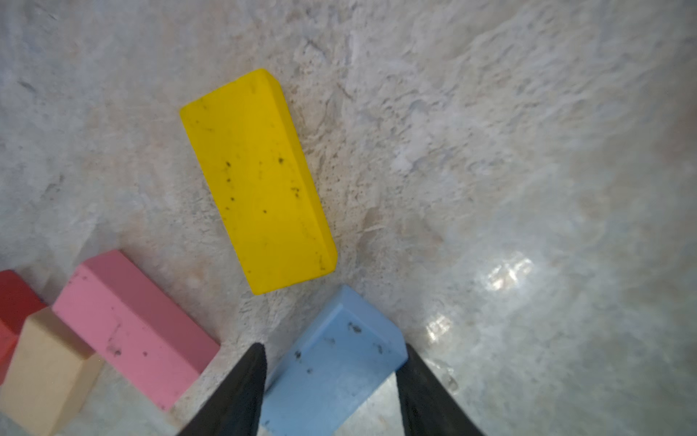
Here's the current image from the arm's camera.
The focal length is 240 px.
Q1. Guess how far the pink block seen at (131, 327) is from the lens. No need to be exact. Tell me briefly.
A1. Somewhere near 9 centimeters.

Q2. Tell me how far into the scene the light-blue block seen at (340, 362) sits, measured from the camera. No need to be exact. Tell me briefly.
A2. Depth: 8 centimeters.

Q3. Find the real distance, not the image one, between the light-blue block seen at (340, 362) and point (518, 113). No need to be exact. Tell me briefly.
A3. Somewhere around 9 centimeters.

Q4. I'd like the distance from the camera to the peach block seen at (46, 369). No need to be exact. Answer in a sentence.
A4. Its depth is about 11 centimeters.

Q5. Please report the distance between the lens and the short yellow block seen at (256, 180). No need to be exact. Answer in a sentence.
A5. The depth is 8 centimeters.

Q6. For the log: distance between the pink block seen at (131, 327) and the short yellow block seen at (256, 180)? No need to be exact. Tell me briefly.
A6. ~8 centimeters

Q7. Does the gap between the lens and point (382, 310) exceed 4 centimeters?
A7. Yes

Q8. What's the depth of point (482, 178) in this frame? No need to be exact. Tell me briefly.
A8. 8 centimeters.

